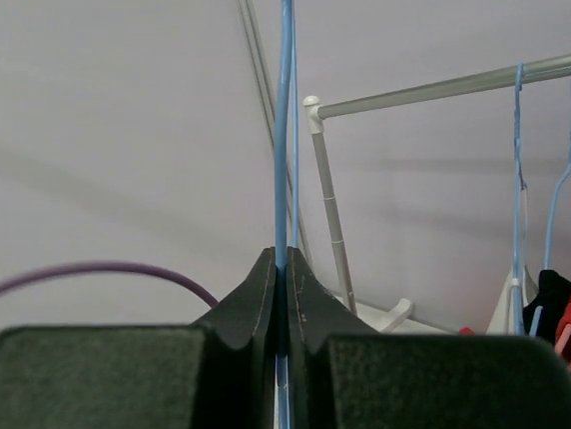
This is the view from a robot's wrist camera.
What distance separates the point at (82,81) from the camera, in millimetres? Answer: about 755 millimetres
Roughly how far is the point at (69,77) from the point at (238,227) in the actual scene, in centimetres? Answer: about 49.8 centimetres
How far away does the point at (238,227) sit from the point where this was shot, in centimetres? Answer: about 101.2 centimetres
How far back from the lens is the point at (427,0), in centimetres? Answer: about 64.2 centimetres
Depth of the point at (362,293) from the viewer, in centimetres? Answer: about 101.6 centimetres
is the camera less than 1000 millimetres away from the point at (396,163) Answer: yep
